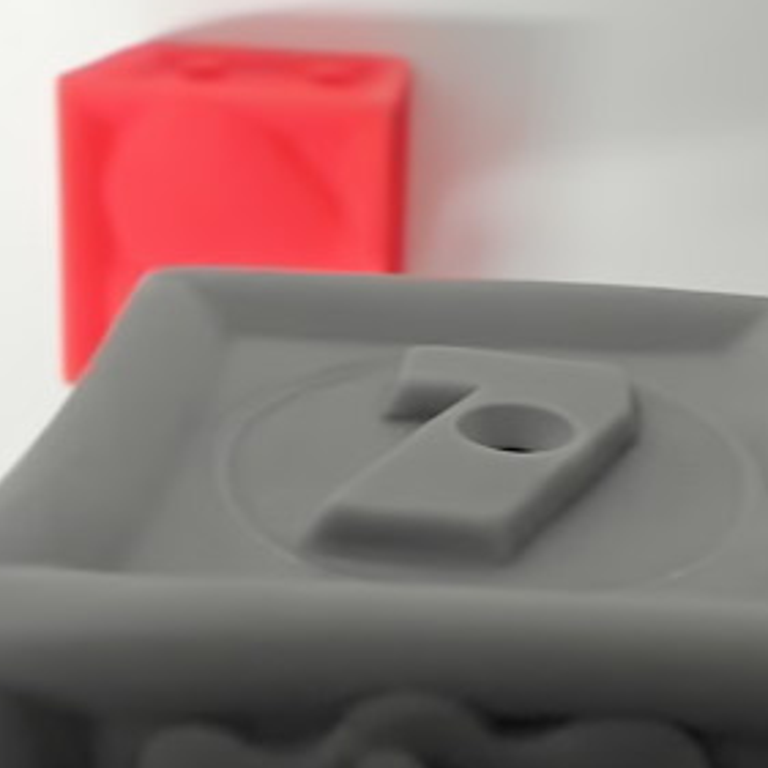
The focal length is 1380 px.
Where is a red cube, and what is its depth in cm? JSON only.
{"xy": [203, 154], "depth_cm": 22.8}
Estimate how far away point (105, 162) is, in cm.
22.8
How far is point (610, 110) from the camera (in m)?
0.276
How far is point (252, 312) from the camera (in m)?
0.102
